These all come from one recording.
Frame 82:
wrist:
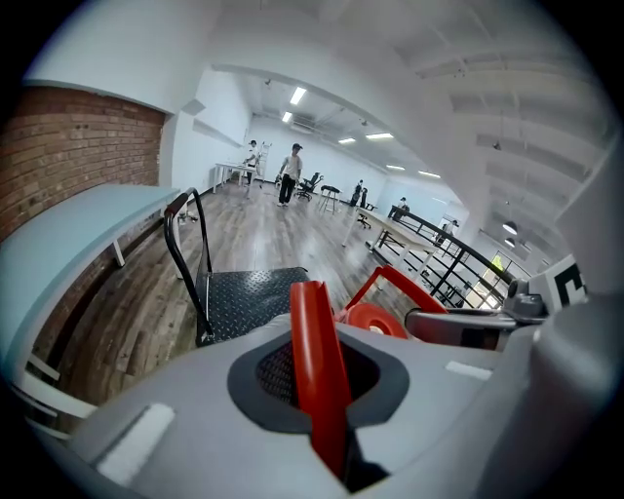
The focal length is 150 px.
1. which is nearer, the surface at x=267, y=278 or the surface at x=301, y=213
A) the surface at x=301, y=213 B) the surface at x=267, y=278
B
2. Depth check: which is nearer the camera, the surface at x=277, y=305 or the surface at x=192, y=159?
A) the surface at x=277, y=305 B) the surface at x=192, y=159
A
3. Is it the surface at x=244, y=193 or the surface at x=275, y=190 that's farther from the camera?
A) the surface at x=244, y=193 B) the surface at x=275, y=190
B
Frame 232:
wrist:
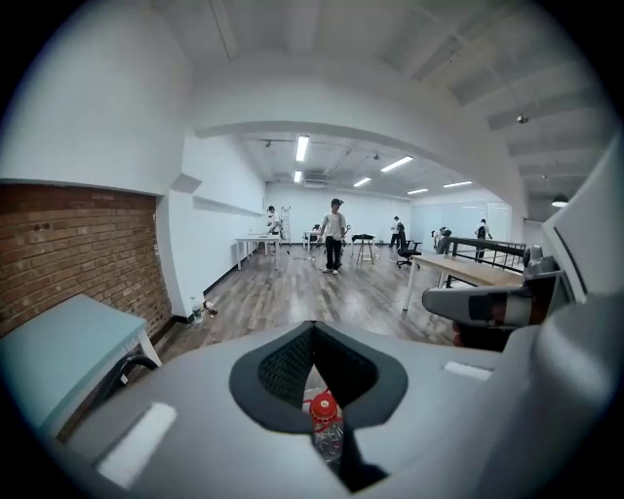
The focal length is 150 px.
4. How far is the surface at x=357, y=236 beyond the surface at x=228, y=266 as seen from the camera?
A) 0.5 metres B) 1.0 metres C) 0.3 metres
B
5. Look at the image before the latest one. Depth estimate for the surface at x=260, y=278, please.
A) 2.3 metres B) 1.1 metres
B
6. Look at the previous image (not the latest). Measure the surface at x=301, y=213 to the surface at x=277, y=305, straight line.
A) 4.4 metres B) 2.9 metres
B
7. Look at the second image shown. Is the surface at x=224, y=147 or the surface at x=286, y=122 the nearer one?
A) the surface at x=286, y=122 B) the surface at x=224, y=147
A
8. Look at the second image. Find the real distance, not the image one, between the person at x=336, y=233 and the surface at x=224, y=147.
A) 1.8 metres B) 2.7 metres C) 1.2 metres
B
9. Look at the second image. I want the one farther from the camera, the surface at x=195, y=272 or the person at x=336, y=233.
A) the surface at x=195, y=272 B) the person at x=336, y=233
B
